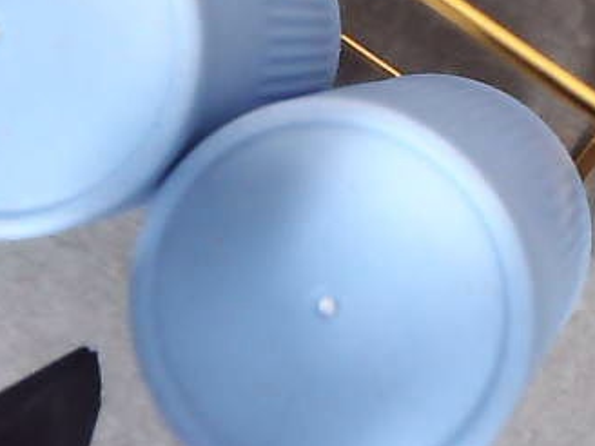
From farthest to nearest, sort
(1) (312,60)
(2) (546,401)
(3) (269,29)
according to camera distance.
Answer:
(2) (546,401) → (1) (312,60) → (3) (269,29)

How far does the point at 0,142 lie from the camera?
4.57 inches

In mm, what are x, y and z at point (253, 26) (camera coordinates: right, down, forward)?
(-7, -32, 132)

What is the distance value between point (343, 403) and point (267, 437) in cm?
1.2

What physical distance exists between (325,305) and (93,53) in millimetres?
47

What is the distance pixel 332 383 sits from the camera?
0.384 ft

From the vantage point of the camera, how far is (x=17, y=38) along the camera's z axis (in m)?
0.11

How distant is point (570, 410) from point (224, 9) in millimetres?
183

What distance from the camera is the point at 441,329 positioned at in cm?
11.2

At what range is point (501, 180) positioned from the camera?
0.12 meters

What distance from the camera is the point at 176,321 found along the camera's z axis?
12.2 cm

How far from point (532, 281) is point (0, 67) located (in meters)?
0.08

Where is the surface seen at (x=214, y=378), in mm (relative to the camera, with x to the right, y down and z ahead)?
(-12, 22, 122)

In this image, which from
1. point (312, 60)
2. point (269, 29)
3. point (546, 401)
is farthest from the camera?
point (546, 401)

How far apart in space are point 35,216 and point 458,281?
0.193 ft

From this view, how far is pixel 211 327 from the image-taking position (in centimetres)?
12.1

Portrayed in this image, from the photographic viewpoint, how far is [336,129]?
0.366ft

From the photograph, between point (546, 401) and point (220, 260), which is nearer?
point (220, 260)

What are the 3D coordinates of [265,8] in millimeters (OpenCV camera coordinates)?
(-5, -37, 140)

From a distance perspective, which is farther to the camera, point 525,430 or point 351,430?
point 525,430

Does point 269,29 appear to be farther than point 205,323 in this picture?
Yes

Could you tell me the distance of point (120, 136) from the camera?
0.11 metres
